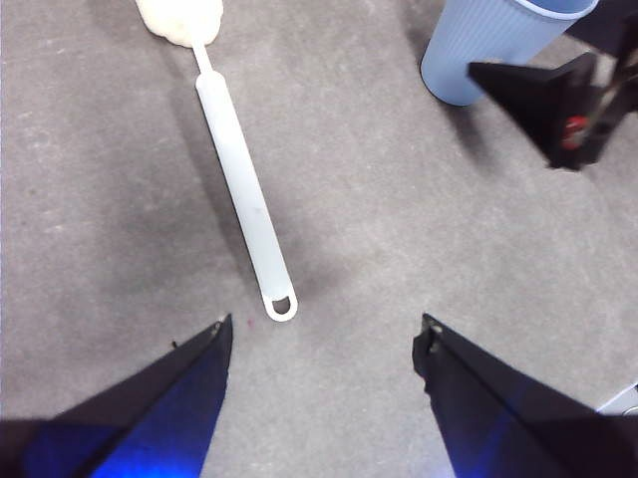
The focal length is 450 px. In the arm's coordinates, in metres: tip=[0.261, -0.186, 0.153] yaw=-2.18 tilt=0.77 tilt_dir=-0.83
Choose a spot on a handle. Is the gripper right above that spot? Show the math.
Handle: at (224, 126)
Spot straight below the gripper: (276, 378)
Offset right in the image ~ -0.041 m
Offset up in the image ~ 0.153 m
Image right, in the arm's axes = (cos(yaw), sin(yaw)) = (cos(-2.18), sin(-2.18)) = (-0.572, -0.820)
Image up, in the arm's axes = (-sin(yaw), cos(yaw)) = (0.820, -0.572)
Move = offset right * image right + offset up * image up = -0.041 * (-0.572, -0.820) + 0.153 * (0.820, -0.572) = (0.149, -0.054) m
Target = tip + move = (0.261, -0.186) + (0.149, -0.054) = (0.410, -0.240) m
Distance to move = sqrt(0.149**2 + (-0.054)**2) = 0.158 m
Lined up (within 0.02 m)? 0.158 >= 0.02, so no
